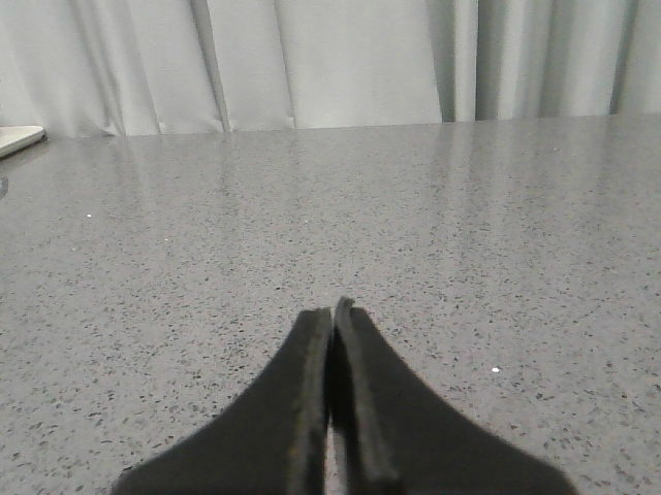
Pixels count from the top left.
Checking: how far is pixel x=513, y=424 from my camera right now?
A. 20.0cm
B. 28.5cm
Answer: A.
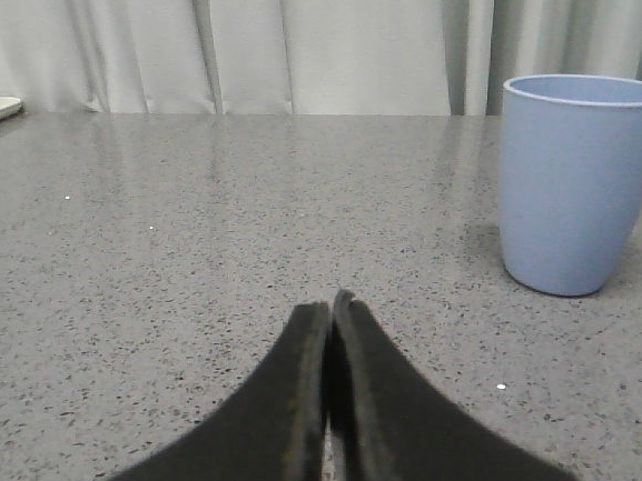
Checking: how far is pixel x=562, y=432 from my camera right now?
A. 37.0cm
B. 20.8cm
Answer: B.
